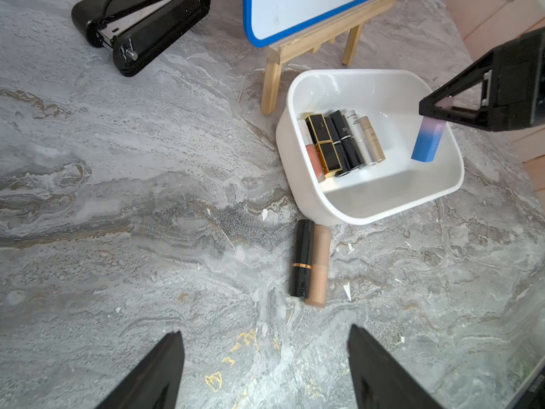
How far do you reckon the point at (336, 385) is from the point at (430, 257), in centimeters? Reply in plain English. The 3D distance between the point at (336, 385) and the point at (430, 257) comes to 21.6 cm.
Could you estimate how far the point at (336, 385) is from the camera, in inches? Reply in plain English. Along the camera's viewing axis, the point at (336, 385) is 9.3 in out.
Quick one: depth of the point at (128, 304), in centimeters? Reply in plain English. The distance between the lens and the point at (128, 304) is 18.8 cm.
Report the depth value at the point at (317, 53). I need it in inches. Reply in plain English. The point at (317, 53) appears at a camera distance of 13.9 in.
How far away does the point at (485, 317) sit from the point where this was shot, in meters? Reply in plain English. The camera sees the point at (485, 317) at a depth of 0.344 m.
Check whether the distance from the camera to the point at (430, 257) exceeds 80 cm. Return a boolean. False
